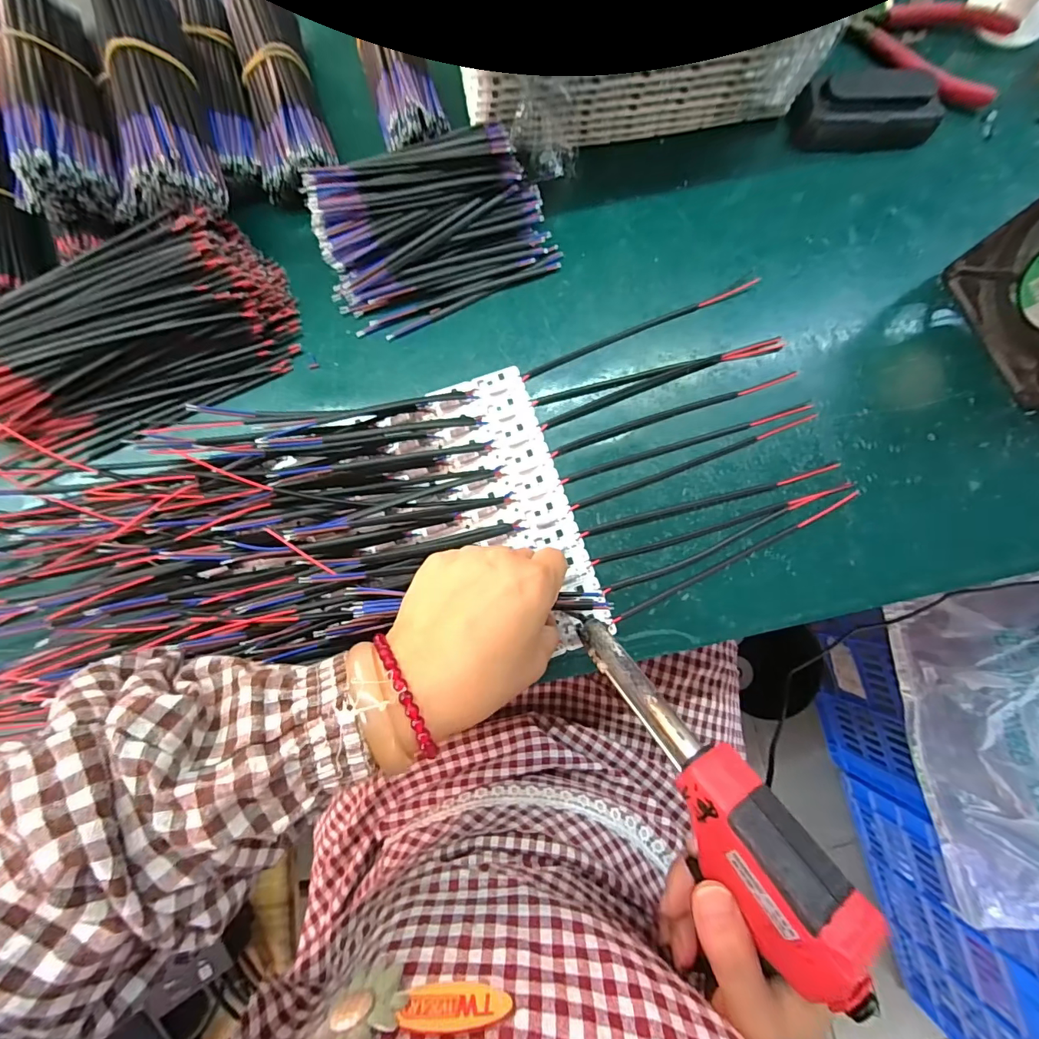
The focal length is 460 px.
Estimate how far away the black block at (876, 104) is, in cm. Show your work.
Opposite edges: (787, 119), (943, 106)
True span ≈ 12.0 cm
Span in the image = √((943 - 787)² + (119 - 106)²) = 157 px
Depth = focal length × true span / span in the image = 460 × 12.0 / 157 = 35.2 cm
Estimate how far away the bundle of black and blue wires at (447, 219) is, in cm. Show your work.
Opposite edges: (322, 259), (539, 191)
True span ≈ 16.1 cm
Span in the image = √((539 - 322)² + (259 - 191)²) = 227 px
Depth = focal length × true span / span in the image = 460 × 16.1 / 227 = 32.6 cm
